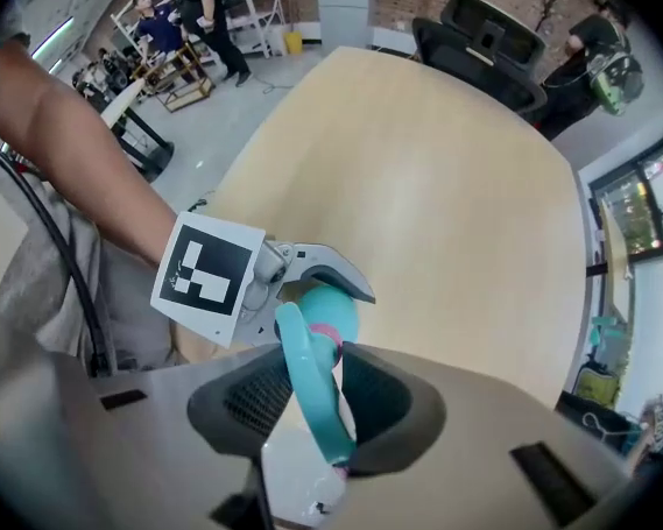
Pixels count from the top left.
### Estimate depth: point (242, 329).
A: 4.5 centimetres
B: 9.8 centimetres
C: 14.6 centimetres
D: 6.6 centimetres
C: 14.6 centimetres

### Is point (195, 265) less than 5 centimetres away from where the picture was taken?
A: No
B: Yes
A: No

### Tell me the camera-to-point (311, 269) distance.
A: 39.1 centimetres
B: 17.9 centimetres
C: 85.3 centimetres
B: 17.9 centimetres

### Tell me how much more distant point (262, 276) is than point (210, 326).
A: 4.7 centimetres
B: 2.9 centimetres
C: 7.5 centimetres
B: 2.9 centimetres

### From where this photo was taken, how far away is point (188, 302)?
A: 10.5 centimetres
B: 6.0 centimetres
A: 10.5 centimetres

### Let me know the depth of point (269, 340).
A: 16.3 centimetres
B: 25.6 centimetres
A: 16.3 centimetres

